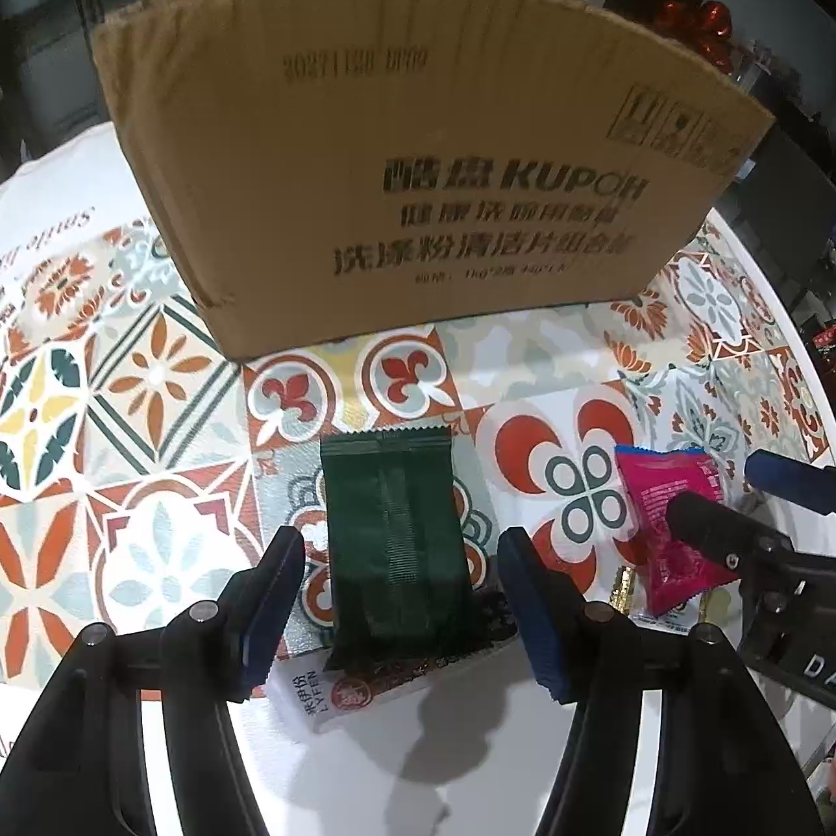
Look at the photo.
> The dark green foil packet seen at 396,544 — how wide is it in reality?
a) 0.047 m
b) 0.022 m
a
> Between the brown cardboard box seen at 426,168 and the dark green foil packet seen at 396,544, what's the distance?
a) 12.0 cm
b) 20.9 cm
a
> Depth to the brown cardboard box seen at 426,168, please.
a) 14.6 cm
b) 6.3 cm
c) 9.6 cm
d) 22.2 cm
c
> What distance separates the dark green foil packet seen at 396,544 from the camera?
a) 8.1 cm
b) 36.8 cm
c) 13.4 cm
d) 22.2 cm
c
